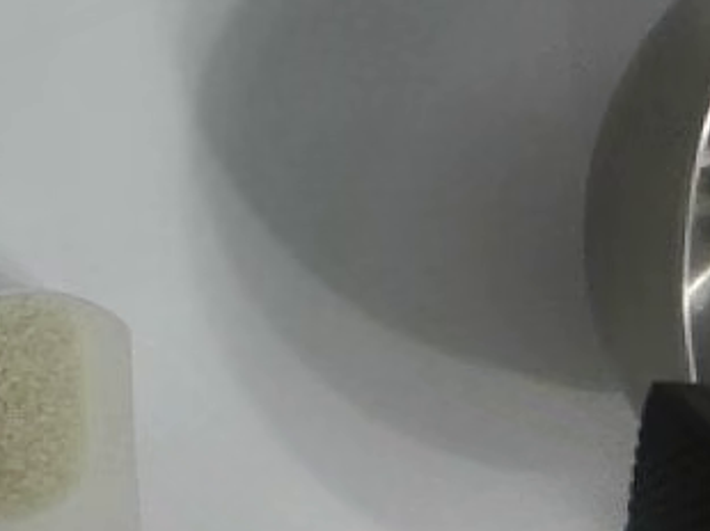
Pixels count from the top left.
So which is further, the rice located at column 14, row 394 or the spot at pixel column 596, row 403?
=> spot at pixel column 596, row 403
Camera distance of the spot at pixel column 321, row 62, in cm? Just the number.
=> 37.9
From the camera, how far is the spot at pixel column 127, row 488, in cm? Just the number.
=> 36.1
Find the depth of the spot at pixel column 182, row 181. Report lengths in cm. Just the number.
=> 36.5
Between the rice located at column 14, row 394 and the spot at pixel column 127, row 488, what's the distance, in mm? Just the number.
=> 45
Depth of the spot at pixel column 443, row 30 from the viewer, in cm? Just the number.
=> 39.2
